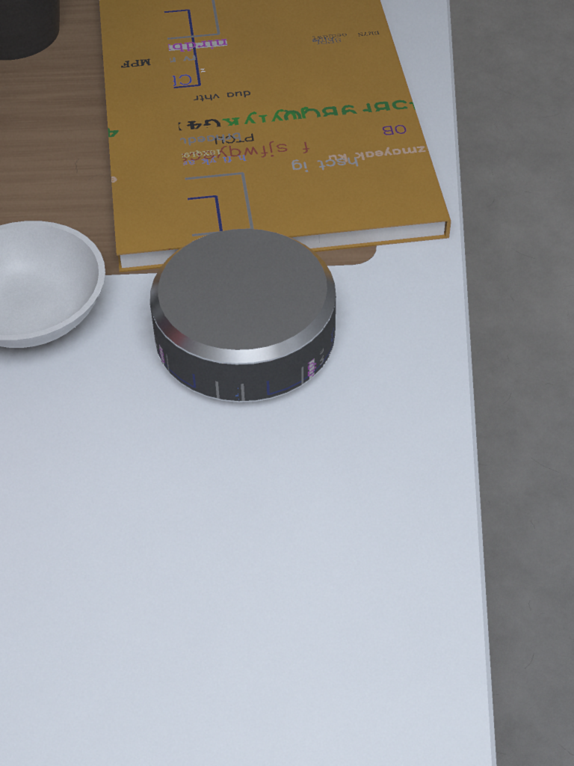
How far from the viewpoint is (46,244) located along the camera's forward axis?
2.043ft

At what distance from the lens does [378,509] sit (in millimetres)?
538

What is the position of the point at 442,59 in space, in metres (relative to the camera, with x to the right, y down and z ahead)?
(0.091, -0.190, 0.742)

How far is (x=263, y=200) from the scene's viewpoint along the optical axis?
2.117ft

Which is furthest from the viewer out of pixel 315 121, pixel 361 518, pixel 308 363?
pixel 315 121

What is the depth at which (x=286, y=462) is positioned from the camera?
21.83 inches

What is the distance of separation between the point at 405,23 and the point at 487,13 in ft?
3.992

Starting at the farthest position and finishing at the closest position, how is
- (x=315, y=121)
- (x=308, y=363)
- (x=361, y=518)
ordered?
(x=315, y=121) → (x=308, y=363) → (x=361, y=518)

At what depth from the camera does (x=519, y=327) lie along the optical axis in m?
1.497

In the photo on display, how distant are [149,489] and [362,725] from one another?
0.140 m

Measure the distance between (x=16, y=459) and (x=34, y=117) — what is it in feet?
0.790

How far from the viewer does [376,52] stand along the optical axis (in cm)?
72.5

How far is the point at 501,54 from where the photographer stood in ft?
6.055

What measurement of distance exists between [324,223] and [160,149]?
0.104m

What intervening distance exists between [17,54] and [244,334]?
0.954ft

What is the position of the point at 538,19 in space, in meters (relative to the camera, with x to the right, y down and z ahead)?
(0.378, -0.546, 1.901)

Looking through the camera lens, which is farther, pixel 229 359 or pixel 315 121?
pixel 315 121

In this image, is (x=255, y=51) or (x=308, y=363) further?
(x=255, y=51)

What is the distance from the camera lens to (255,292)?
0.573 meters

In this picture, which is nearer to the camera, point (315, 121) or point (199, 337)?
point (199, 337)

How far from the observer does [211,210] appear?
64.1 cm

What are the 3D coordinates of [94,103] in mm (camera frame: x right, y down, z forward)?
(-109, -159, 719)

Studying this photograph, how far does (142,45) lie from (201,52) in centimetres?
3.5
